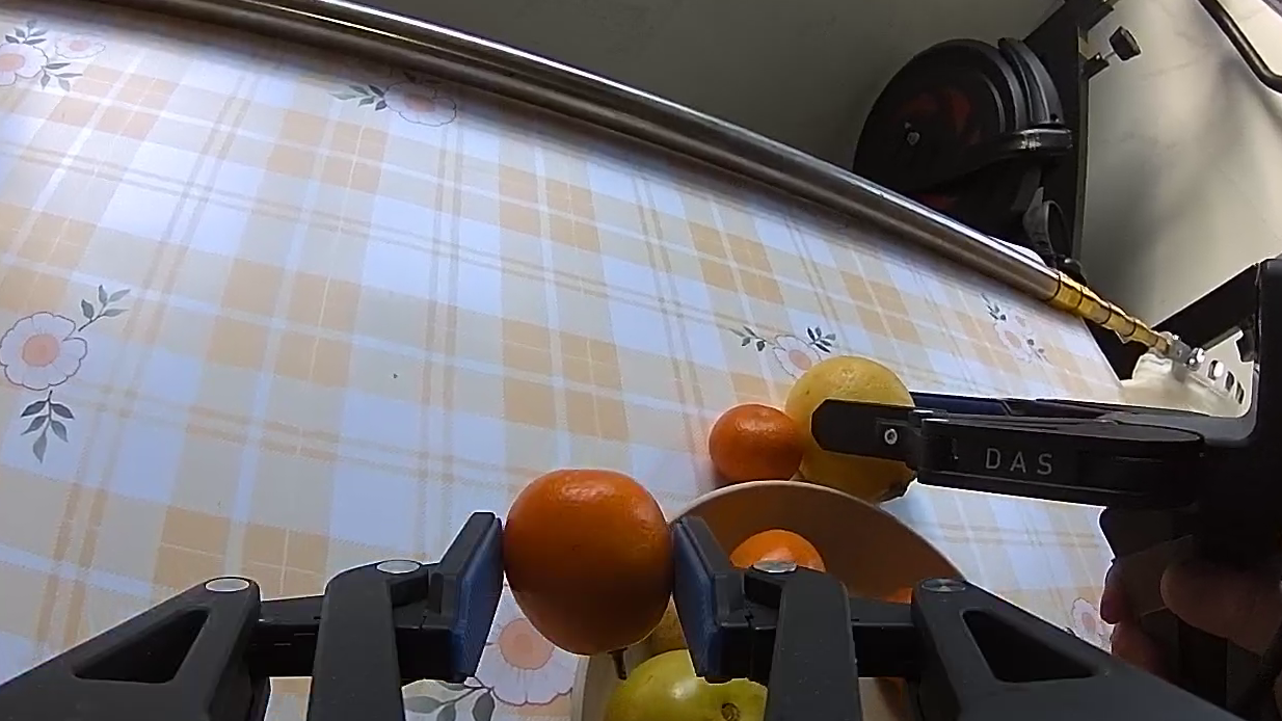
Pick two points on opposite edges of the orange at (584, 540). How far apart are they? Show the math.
Physical span ≈ 3.5 cm
Edge pixels: (578, 469), (596, 652)
Span in the image = √((596 − 578)² + (652 − 469)²) = 184 px
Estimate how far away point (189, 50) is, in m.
0.328
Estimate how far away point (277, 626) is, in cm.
9.0
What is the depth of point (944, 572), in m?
0.268
